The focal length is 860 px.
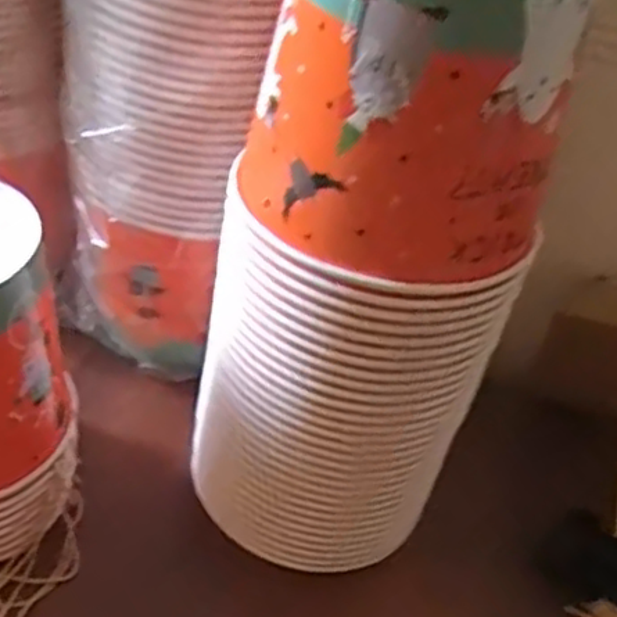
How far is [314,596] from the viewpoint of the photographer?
531mm

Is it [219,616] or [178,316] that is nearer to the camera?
[219,616]

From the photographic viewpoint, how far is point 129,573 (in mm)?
518

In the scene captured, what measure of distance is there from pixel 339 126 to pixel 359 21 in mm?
44

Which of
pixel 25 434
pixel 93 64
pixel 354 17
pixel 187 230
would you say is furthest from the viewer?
pixel 187 230

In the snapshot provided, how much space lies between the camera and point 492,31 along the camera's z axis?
36.2cm

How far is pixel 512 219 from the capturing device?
418 mm

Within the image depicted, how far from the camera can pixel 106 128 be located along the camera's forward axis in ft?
1.791

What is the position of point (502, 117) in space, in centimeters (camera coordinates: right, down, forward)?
(8.1, -7.9, 38.4)

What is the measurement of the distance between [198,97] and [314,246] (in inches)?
6.30

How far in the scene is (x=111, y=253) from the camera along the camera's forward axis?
0.607 meters

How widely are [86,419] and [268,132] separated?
0.262 metres

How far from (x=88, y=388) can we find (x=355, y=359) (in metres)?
0.232

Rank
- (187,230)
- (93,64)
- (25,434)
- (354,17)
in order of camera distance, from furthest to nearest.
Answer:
(187,230) > (93,64) > (25,434) > (354,17)

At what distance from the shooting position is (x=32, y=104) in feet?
2.014

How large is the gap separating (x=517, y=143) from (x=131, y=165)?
25.9 cm

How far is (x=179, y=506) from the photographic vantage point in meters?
0.561

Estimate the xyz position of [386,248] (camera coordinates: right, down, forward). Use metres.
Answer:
(0.035, -0.026, 0.404)

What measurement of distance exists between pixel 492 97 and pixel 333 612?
0.319m

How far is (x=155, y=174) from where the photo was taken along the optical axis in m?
0.556

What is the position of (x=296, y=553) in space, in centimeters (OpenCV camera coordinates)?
(-0.8, 15.9, 54.6)

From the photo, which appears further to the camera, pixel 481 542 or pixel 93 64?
pixel 481 542
